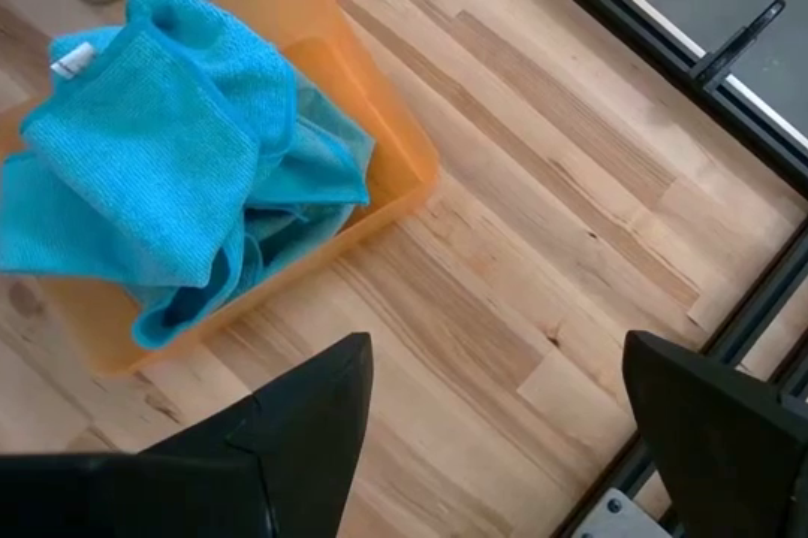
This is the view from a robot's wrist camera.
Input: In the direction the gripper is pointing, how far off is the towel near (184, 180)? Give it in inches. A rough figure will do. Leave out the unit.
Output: 7
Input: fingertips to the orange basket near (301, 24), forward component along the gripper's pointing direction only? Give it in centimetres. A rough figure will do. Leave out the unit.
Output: 35
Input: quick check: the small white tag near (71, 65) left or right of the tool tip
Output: left
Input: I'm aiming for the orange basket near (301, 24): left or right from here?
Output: left
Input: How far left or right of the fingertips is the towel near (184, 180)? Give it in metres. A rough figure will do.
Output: left 0.16
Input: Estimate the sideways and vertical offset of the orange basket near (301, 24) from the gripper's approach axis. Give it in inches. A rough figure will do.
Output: left 6, then up 4
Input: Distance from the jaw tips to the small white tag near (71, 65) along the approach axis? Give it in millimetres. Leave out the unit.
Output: 161
